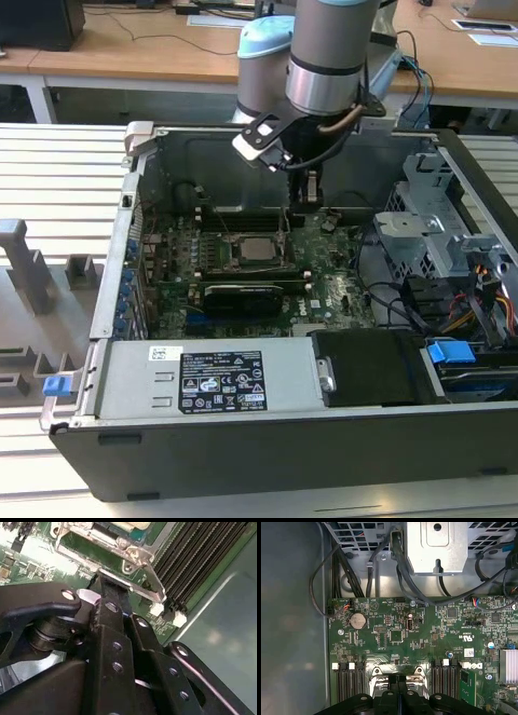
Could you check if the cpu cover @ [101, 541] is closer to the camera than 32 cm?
Yes
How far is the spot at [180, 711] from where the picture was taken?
Estimated at 8.1 cm.
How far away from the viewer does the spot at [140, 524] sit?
I'd estimate 18.2 cm.
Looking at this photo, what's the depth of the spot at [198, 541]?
Its depth is about 20.1 cm.
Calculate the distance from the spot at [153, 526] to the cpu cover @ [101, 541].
Around 3.6 cm, point to point.
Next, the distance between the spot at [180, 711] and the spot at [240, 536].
15.8 cm
